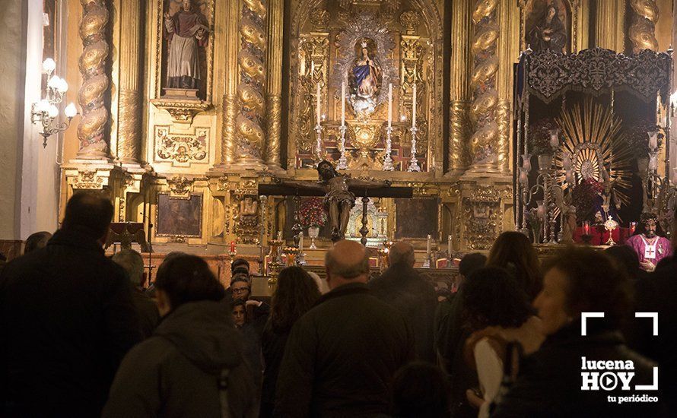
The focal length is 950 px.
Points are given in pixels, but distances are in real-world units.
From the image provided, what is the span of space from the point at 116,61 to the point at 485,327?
52.4 feet

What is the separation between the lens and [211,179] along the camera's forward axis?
18766 millimetres

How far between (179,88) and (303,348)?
15211 millimetres

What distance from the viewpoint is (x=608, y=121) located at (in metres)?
16.6

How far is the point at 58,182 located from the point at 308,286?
1385 cm

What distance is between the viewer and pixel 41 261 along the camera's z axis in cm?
437

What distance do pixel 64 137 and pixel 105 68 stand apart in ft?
5.27

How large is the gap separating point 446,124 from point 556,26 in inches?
122

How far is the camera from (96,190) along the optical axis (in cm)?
1775

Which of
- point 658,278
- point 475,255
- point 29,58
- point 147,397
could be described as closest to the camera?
point 147,397

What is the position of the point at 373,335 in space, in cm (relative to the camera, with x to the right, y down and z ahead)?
(16, 60, 447)

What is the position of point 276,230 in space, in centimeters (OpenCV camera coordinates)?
(-126, 44, 1925)

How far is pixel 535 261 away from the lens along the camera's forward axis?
540 cm

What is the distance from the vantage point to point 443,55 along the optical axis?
20.0 m

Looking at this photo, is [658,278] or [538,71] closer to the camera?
[658,278]

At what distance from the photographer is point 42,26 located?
16.4 m

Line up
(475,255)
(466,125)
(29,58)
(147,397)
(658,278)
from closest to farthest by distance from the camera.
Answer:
(147,397), (658,278), (475,255), (29,58), (466,125)

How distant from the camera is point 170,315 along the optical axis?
11.4ft

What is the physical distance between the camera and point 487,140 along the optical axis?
1900cm

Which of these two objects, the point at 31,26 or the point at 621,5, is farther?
the point at 621,5

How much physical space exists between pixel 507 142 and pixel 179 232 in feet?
22.6

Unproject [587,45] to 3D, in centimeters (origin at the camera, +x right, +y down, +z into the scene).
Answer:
(526, -346, 1998)

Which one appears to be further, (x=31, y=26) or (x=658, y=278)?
(x=31, y=26)
